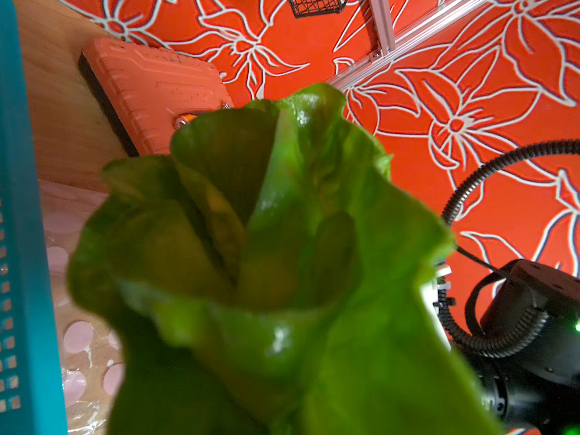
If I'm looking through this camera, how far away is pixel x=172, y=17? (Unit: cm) 40.0cm from the camera.
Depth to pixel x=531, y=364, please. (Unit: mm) Pixel x=531, y=364 sits about 181mm away.
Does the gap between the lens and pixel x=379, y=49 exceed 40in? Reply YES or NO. NO.
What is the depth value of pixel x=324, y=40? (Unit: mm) Estimated at 555mm.
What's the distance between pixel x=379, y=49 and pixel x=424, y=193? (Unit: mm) Just about 355mm.
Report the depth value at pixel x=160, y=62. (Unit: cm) Around 36.3cm.
